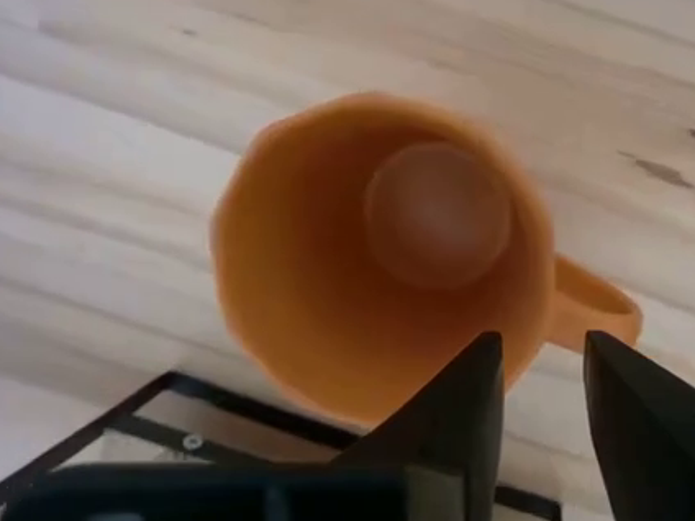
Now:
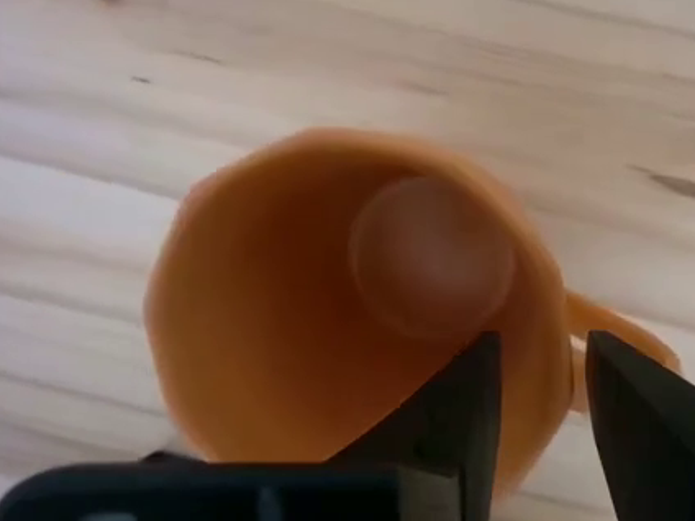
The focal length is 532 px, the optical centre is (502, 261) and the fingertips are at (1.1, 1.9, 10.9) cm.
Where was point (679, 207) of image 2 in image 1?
[657, 190]
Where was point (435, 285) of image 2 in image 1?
[440, 240]
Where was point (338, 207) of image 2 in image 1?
[364, 163]
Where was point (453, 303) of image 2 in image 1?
[454, 257]
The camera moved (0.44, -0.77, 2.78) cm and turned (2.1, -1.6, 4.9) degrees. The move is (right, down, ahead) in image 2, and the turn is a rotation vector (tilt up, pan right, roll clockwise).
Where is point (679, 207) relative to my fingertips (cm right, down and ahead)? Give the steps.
Match in image 1: (657, 190)
Lens distortion: small
Corrected for the turn = (657, 190) rotated by (-2.1, 1.6, -4.9) degrees = (667, 196)
Disparity in x = 667 − 679 = -12 px
Pixels from centre = 667 − 502 = 165 px
Depth = (focal length × move right − pixels from centre × move ahead) ÷ disparity = (532 × 0.44 − 165 × 2.78) ÷ (-12) = (234.08 − 458.7) ÷ (-12) = -224.62 ÷ (-12) = 18.7 cm
Right of the camera = (x − centre x) × depth ÷ focal length = (679 − 502) × 18.7 ÷ 532 = 6.2 cm
Down from the camera = (y − centre y) × depth ÷ focal length = (207 − 261) × 18.7 ÷ 532 = -1.9 cm
Offset = (right, down, depth) − fingertips = (6.2, -1.9, 18.7) − (1.1, 1.9, 10.9) = (5.1, -3.8, 7.8) cm
Would the fingertips close on that exact spot? no
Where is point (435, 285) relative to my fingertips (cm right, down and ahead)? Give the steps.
Match in image 1: (440, 240)
Lens distortion: small
Corrected for the turn = (440, 240) rotated by (-2.1, 1.6, -4.9) degrees = (454, 264)
Disparity in y = 264 − 285 = -21 px
Pixels from centre = 264 − 261 = 3 px
Depth = (focal length × move down − pixels from centre × move ahead) ÷ disparity = (532 × (-0.77) − 3 × 2.78) ÷ (-21) = (-409.64 − 8.34) ÷ (-21) = -417.98 ÷ (-21) = 19.9 cm
Right of the camera = (x − centre x) × depth ÷ focal length = (435 − 502) × 19.9 ÷ 532 = -2.5 cm
Down from the camera = (y − centre y) × depth ÷ focal length = (285 − 261) × 19.9 ÷ 532 = 0.9 cm
Offset = (right, down, depth) − fingertips = (-2.5, 0.9, 19.9) − (1.1, 1.9, 10.9) = (-3.6, -1.0, 9.0) cm
Would the fingertips close on that exact spot? no
